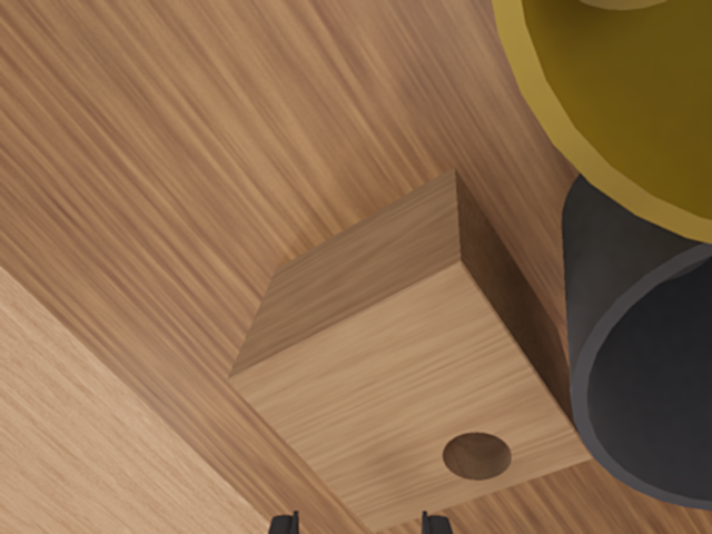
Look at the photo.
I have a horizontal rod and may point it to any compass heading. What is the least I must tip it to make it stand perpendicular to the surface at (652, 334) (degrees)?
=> approximately 9 degrees
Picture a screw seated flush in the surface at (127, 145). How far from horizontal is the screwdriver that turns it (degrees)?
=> approximately 90 degrees
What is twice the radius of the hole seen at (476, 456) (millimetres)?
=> approximately 18mm
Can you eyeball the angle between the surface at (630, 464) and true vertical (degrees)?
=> approximately 9 degrees
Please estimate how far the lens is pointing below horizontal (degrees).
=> approximately 59 degrees
